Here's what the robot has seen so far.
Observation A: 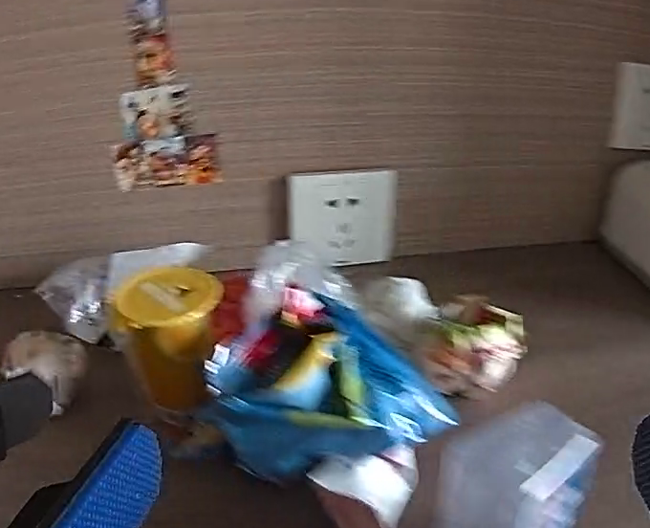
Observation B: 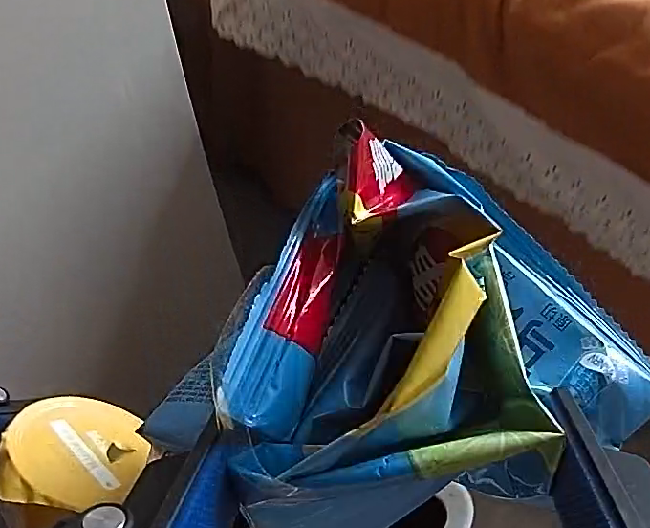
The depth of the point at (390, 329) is 10.9 cm.
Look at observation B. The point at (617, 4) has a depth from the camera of 38.2 cm.
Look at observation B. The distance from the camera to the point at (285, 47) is 55.3 cm.
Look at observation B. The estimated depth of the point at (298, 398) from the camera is 10.5 cm.
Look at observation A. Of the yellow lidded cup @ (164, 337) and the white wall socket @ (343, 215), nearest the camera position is the yellow lidded cup.
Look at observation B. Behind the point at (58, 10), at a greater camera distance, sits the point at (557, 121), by 9.7 cm.
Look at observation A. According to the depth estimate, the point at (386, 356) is 29.2 cm from the camera.
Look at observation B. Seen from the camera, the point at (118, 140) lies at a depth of 43.6 cm.
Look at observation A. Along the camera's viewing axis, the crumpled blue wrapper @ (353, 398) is 25.9 cm out.
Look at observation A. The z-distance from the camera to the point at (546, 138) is 49.1 cm.
